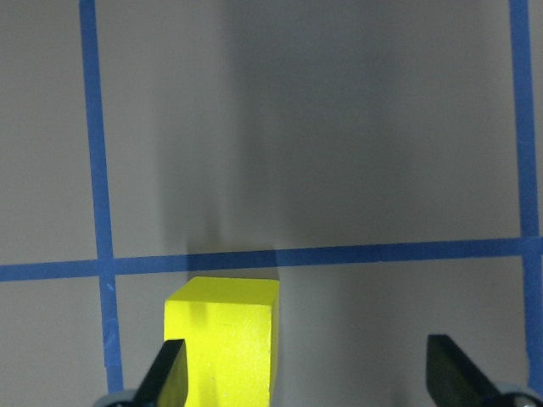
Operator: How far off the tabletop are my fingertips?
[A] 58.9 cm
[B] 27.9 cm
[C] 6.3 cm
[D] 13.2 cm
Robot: [C] 6.3 cm
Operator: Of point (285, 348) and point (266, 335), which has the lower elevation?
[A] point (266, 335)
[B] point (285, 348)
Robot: [B] point (285, 348)
